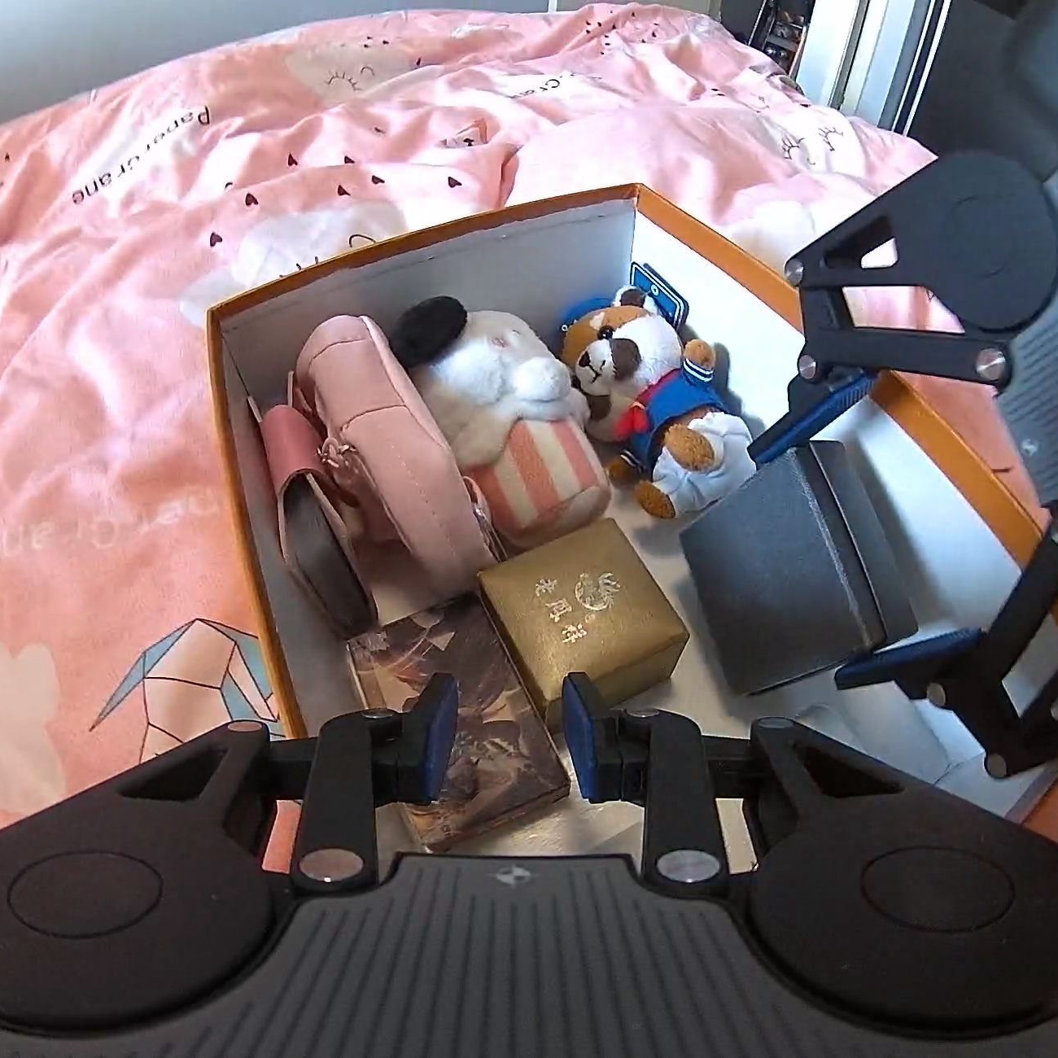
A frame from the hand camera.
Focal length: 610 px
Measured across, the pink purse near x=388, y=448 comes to 1.7 inches.
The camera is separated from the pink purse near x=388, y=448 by 8.3 inches.
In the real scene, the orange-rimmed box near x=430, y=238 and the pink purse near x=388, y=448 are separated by 4.2 inches, point to point.
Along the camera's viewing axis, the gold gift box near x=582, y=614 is 8.4 inches out.
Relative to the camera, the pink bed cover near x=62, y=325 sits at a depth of 12.1 inches.
